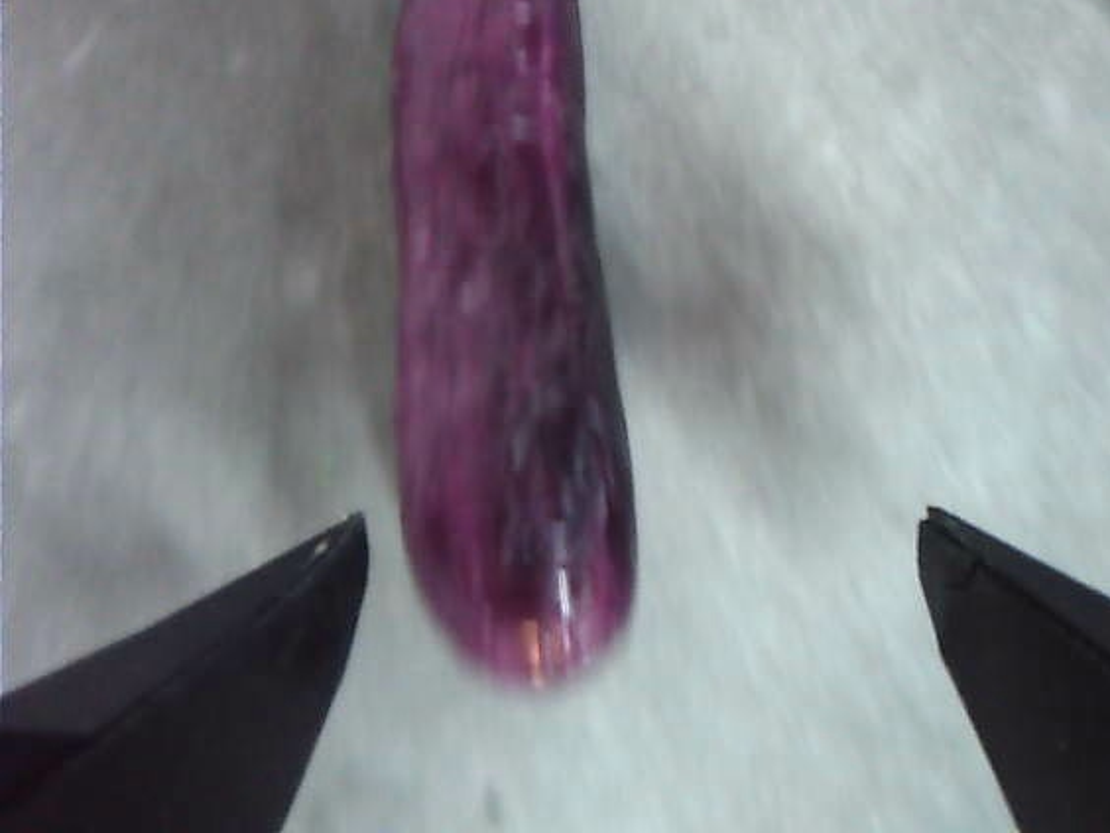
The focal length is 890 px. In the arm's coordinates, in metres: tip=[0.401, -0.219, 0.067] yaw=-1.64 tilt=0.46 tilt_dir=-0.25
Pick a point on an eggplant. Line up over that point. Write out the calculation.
Eggplant: pixel (508, 420)
Going straight down, the gripper lands at: (634, 529)
Gap right in the picture ≈ -0.020 m
Gap up in the picture ≈ 0.019 m
Picture right, in the arm's axes = (cos(yaw), sin(yaw)) = (cos(-1.64), sin(-1.64)) = (-0.069, -0.998)
Picture up, in the arm's axes = (-sin(yaw), cos(yaw)) = (0.998, -0.069)
Move = gap right * picture right + gap up * picture up = -0.020 * (-0.069, -0.998) + 0.019 * (0.998, -0.069) = (0.020, 0.019) m
Goal = tip + move = (0.401, -0.219) + (0.020, 0.019) = (0.421, -0.200) m
Distance to move = sqrt(0.020^2 + 0.019^2) = 0.028 m
Lined up to begin with (within 0.02 m)? 0.028 >= 0.02, so no
